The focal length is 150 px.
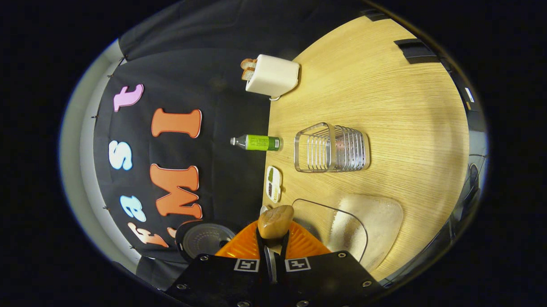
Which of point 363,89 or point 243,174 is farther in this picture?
point 243,174

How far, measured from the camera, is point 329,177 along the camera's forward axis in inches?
13.56

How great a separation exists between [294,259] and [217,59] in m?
0.969

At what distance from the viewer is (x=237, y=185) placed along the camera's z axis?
793 millimetres

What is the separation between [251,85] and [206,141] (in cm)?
43.0

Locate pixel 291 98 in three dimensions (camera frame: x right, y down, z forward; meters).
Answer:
(0.073, -0.259, 0.546)

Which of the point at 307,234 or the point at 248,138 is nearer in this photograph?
the point at 307,234

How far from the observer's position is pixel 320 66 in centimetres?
34.8

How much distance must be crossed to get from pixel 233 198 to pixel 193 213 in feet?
0.945

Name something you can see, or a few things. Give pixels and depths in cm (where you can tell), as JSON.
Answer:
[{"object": "clear rice container", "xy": [359, 229]}, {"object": "wooden spoon", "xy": [275, 221], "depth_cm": 10.2}, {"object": "wire chopstick holder", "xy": [332, 148]}]

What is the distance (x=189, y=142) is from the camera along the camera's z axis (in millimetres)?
667

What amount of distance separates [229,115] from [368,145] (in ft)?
2.269

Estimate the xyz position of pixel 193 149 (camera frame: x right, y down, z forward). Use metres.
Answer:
(-0.427, -0.025, 0.680)

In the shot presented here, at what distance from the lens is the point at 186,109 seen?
0.634 m

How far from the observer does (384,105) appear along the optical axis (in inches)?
7.31

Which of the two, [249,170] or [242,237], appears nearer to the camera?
[242,237]

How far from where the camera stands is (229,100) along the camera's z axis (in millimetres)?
714

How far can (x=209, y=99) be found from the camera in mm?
673
